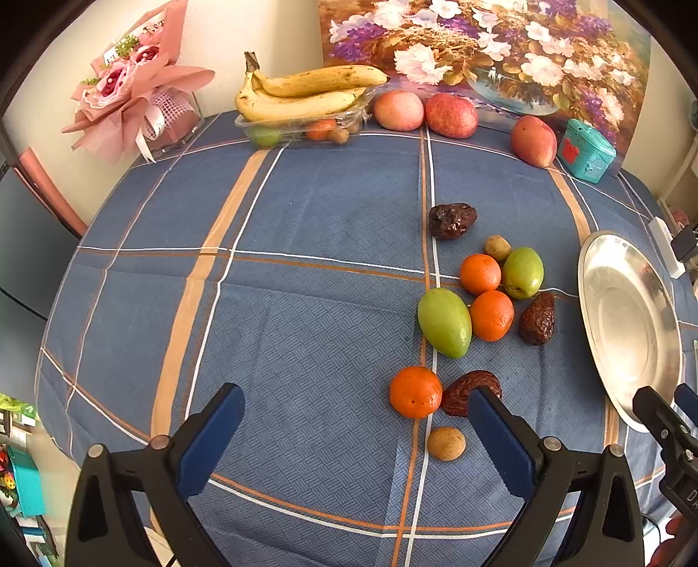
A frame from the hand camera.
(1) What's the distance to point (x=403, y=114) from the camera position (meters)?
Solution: About 0.296 m
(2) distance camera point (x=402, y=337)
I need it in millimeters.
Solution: About 206 mm
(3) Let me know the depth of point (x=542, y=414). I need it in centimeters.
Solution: About 16.8 cm
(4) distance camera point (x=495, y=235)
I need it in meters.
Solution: About 0.224 m
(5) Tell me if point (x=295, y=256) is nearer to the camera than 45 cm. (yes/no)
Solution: Yes
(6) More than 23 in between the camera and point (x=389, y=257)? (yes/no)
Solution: No
